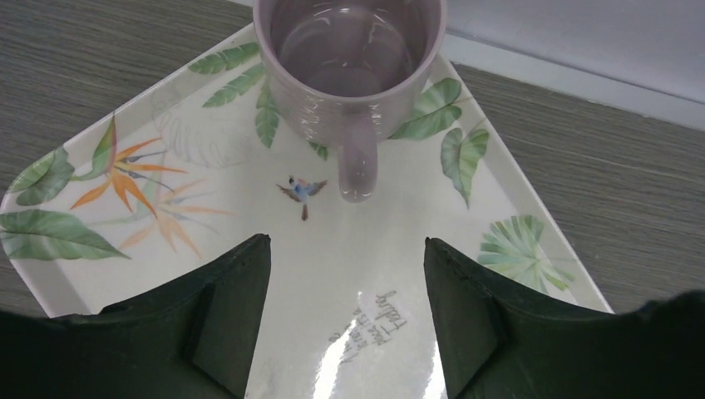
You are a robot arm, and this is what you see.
Give the lateral move that would center the gripper on the leaf-patterned tray seen at [189, 174].
[1] 11 cm left
[2] 11 cm right
Answer:
1
